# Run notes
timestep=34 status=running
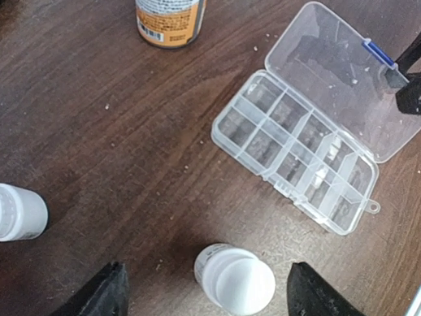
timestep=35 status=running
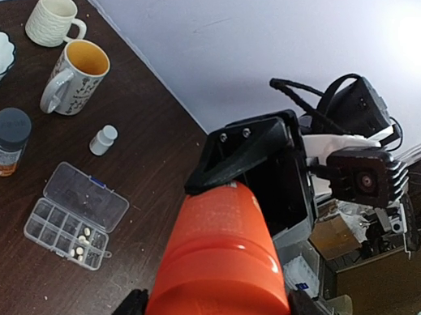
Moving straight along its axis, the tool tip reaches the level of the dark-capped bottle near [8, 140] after 18.4 centimeters.
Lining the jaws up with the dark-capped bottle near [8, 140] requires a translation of 24.8 centimeters left and 0.5 centimeters up.
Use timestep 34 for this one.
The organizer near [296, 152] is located 12.1 centimeters from the end effector's fingertips.
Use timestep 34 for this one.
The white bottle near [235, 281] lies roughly 2.4 centimeters from the fingertips.
